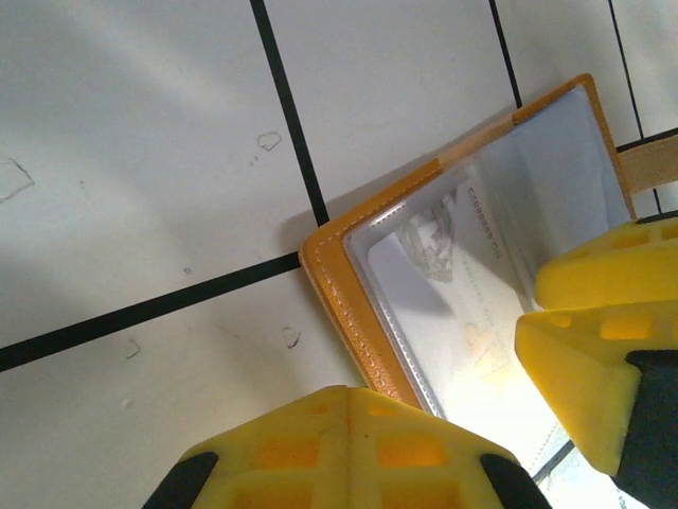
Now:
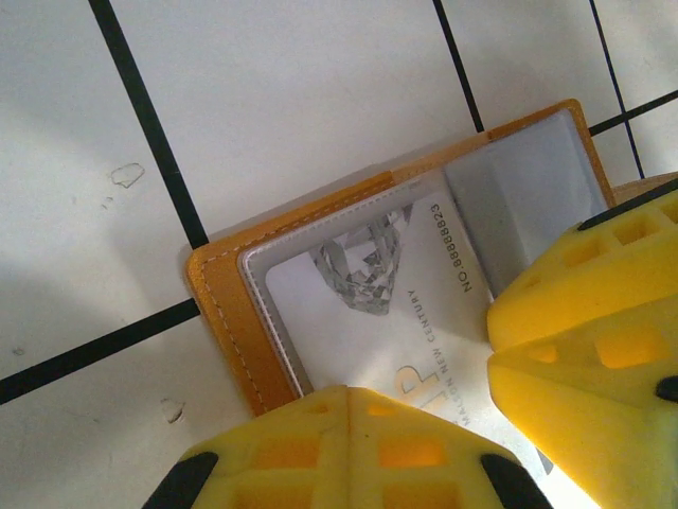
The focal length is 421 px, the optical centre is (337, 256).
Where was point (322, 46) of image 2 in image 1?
[411, 54]
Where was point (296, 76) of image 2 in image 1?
[391, 77]
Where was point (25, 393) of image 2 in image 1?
[190, 306]
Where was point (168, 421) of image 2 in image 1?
[288, 346]
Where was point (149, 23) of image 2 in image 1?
[289, 23]
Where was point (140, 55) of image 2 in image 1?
[282, 47]
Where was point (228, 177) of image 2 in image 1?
[340, 153]
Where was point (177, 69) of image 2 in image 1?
[307, 61]
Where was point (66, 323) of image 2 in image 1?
[221, 254]
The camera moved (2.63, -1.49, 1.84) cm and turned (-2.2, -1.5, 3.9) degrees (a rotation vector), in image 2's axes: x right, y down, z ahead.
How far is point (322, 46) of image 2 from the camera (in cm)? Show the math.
Same point in image 1: (411, 54)
Lens distortion: small
Without the rotation = (411, 54) rotated by (2.2, 1.5, -3.9) degrees = (409, 28)
Parallax in x = 409 - 322 = 87 px
Pixels from centre = 409 - 337 = 72 px
Depth = (focal length * move right - pixels from centre * move ahead) / parallax = (421 * 2.63 - 72 * 1.84) / 87 = (1107.23 - 132.48) / 87 = 974.75 / 87 = 11.2 cm
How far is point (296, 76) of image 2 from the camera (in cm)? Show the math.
Same point in image 1: (391, 77)
Lens distortion: small
Without the rotation = (391, 77) rotated by (2.2, 1.5, -3.9) degrees = (390, 53)
Parallax in x = 390 - 296 = 94 px
Pixels from centre = 390 - 337 = 53 px
Depth = (focal length * move right - pixels from centre * move ahead) / parallax = (421 * 2.63 - 53 * 1.84) / 94 = (1107.23 - 97.52) / 94 = 1009.71 / 94 = 10.7 cm
